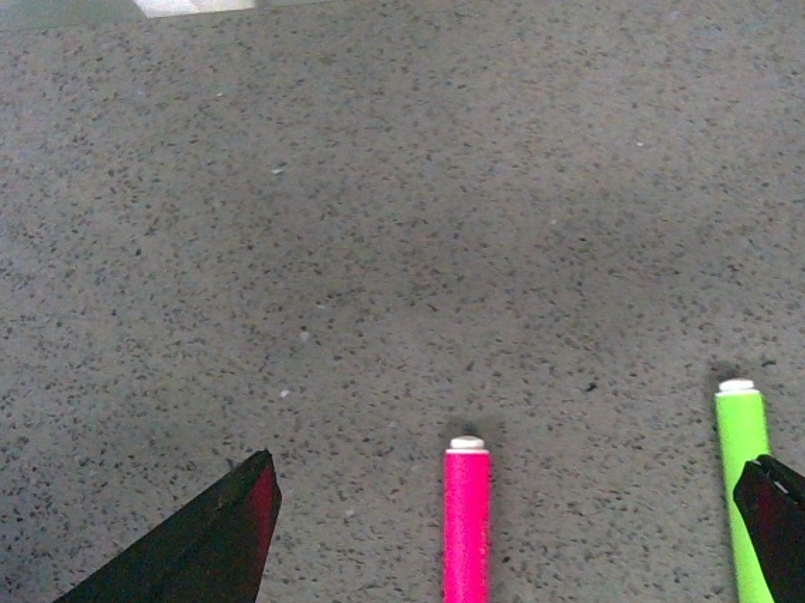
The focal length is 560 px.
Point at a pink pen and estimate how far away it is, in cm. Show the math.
Pixel: (465, 555)
Edge pixels: (442, 555), (487, 556)
Apparent size = sqrt((487 - 442)^2 + (556 - 555)^2) = 45 px
Actual size: about 1.6 cm
Depth = focal length * actual size / apparent size = 560 * 1.6 / 45 = 19.9 cm
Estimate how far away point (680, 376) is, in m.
0.210
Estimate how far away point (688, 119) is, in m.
0.234
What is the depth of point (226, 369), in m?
0.222
